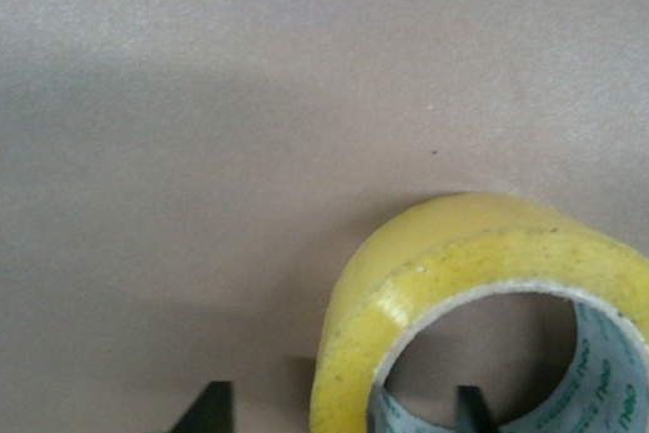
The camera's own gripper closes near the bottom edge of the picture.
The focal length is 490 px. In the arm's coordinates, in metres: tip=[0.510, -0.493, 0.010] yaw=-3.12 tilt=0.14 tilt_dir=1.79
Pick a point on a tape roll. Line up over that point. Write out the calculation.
Tape roll: pixel (633, 401)
Spot straight below the gripper: (344, 420)
Gap right in the image ≈ 0.084 m
Gap up in the image ≈ 0.019 m
Image right, in the arm's axes = (cos(yaw), sin(yaw)) = (cos(-3.12), sin(-3.12)) = (-1.000, -0.022)
Image up, in the arm's axes = (-sin(yaw), cos(yaw)) = (0.022, -1.000)
Move = gap right · image right + gap up · image up = 0.084 · (-1.000, -0.022) + 0.019 · (0.022, -1.000) = (-0.084, -0.021) m
Target = tip + move = (0.510, -0.493) + (-0.084, -0.021) = (0.426, -0.514) m
Length of the move = √((-0.084)² + (-0.021)²) = 0.087 m
Lined up to begin with (within 0.02 m)? 0.087 ≥ 0.02, so no
